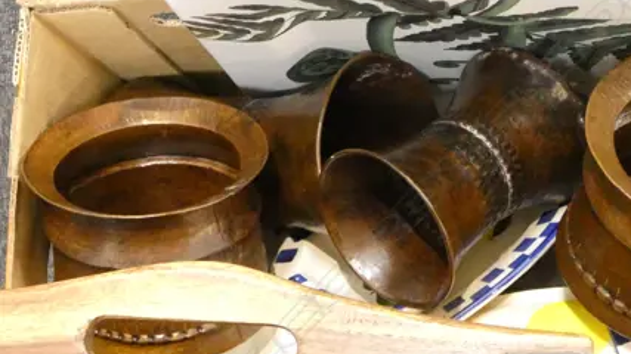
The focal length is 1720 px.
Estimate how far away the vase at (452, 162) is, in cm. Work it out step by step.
Edge pixels: (350, 268), (580, 76)
Real size ≈ 19.4 cm
Apparent size = √((580 - 350)² + (268 - 76)²) = 300 px
Depth = focal length × real size / apparent size = 1720 × 19.4 / 300 = 111.2 cm
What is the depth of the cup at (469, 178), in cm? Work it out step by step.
Edge pixels: (349, 268), (580, 75)
Real size ≈ 19.4 cm
Apparent size = √((580 - 349)² + (268 - 75)²) = 301 px
Depth = focal length × real size / apparent size = 1720 × 19.4 / 301 = 110.9 cm
